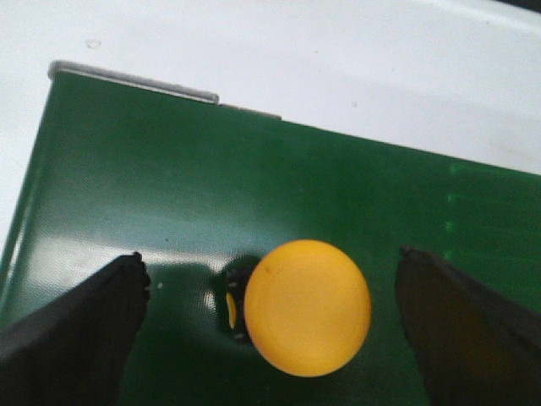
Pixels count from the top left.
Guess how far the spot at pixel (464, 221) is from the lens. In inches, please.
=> The spot at pixel (464, 221) sits 8.7 in from the camera.
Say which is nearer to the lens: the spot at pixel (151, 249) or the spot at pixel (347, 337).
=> Of the spot at pixel (347, 337) and the spot at pixel (151, 249), the one nearer the lens is the spot at pixel (347, 337).
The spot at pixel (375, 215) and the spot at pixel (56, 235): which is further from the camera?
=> Comparing the spot at pixel (56, 235) and the spot at pixel (375, 215), the more distant object is the spot at pixel (375, 215).
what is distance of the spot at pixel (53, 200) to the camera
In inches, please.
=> Seen from the camera, the spot at pixel (53, 200) lies at a depth of 7.3 in.
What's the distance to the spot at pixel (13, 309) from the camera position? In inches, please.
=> The spot at pixel (13, 309) sits 6.8 in from the camera.
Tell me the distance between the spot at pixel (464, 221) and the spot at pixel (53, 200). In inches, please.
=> From the spot at pixel (464, 221) to the spot at pixel (53, 200) it is 7.9 in.
